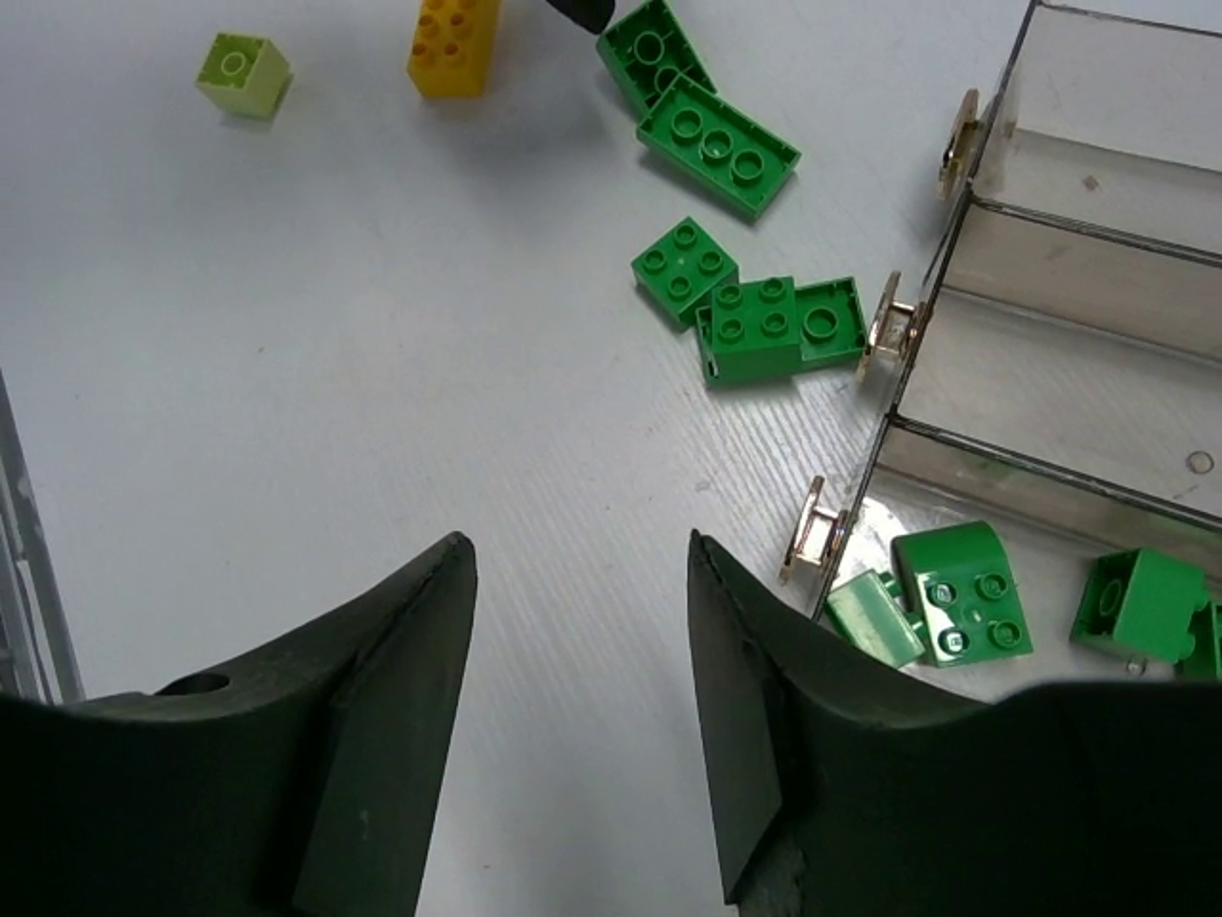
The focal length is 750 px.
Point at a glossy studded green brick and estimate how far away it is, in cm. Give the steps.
Pixel: (680, 268)
Endpoints: (653, 302), (714, 242)
Size in pixels = sqrt((714 - 653)**2 + (302 - 242)**2) = 86 px
Real size ~ 3.5 cm
Distance from the camera = focal length * real size / size in pixels = 750 * 3.5 / 86 = 30.5 cm
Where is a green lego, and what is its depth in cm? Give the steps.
Pixel: (243, 77)
Endpoints: (206, 56), (283, 92)
Size in pixels = sqrt((283 - 206)**2 + (92 - 56)**2) = 85 px
Real size ~ 4.1 cm
Distance from the camera = focal length * real size / size in pixels = 750 * 4.1 / 85 = 36.2 cm
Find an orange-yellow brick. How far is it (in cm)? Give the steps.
Pixel: (443, 77)
Endpoints: (414, 39), (489, 54)
Size in pixels = sqrt((489 - 414)**2 + (54 - 39)**2) = 76 px
Real size ~ 3.6 cm
Distance from the camera = focal length * real size / size in pixels = 750 * 3.6 / 76 = 35.5 cm
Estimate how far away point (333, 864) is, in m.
0.08
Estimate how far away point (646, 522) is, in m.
0.30
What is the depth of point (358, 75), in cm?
38.1
